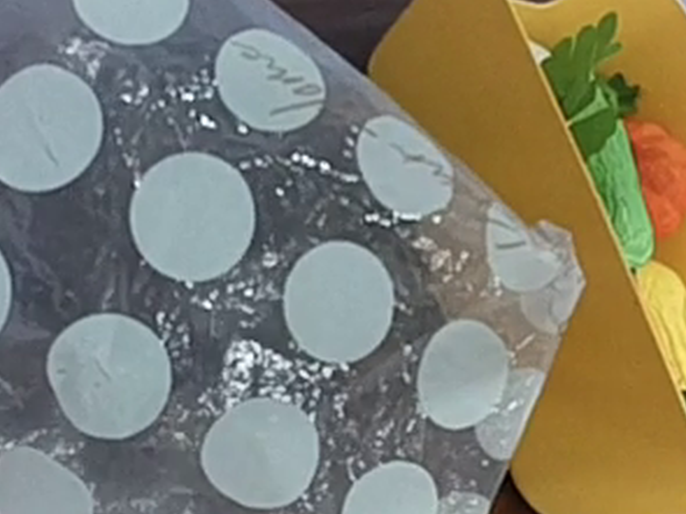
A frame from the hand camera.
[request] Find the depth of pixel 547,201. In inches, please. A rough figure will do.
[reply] Maybe 12 inches.
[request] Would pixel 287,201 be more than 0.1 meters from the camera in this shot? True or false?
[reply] True.
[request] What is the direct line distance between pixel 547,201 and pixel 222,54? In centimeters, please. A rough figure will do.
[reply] I'd say 17 centimeters.
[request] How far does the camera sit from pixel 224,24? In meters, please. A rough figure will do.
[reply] It's about 0.19 meters away.
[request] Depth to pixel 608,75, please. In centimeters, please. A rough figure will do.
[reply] Pixel 608,75 sits about 49 centimeters away.
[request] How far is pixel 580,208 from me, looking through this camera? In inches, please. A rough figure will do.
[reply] Pixel 580,208 sits about 12 inches away.
